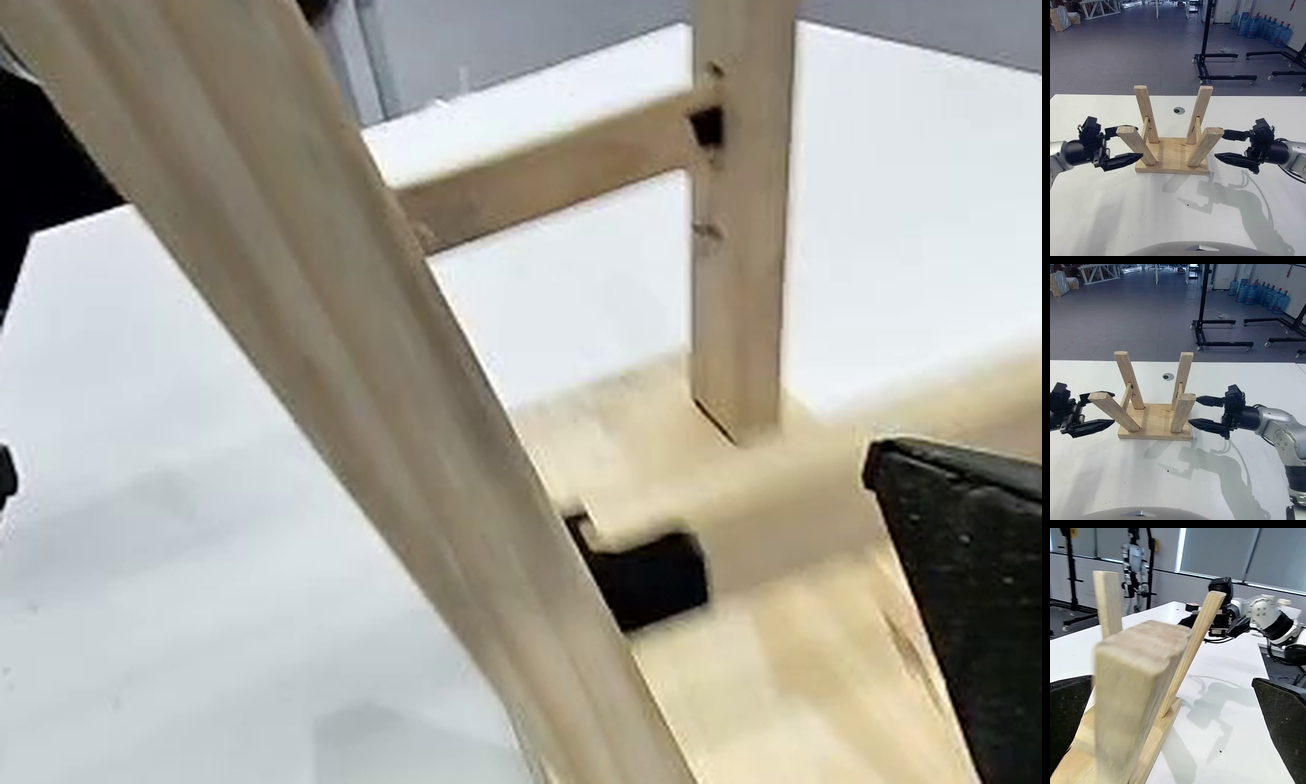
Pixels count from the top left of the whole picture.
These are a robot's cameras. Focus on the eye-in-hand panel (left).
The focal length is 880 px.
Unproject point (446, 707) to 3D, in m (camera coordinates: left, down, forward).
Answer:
(0.024, 0.100, 0.278)

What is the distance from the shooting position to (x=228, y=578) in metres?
0.344

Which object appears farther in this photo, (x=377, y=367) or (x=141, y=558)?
(x=141, y=558)

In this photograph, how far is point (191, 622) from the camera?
1.074 ft

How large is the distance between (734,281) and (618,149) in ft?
0.204

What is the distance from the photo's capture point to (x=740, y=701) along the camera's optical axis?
0.830 feet

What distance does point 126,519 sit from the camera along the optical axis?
0.388 meters

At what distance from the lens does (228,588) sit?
339 mm

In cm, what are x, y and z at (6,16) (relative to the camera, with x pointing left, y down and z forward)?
(5.0, -3.7, 8.3)

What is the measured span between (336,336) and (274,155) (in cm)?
2.3

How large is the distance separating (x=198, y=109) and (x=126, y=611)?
0.302 meters

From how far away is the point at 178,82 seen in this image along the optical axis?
0.088 m

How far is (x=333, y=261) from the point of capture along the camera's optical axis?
102 mm

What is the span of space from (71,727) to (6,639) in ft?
0.223

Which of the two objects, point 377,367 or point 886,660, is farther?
point 886,660

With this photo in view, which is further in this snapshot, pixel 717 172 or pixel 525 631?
pixel 717 172

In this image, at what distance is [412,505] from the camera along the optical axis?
0.122 meters

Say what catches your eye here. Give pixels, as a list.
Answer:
- slim crossbar (533, 165)
